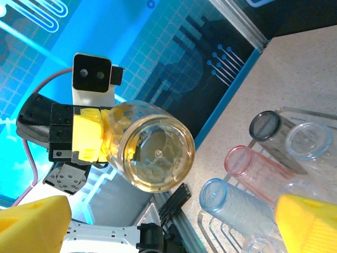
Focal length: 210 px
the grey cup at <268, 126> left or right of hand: right
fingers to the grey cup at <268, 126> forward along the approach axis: 255 millimeters
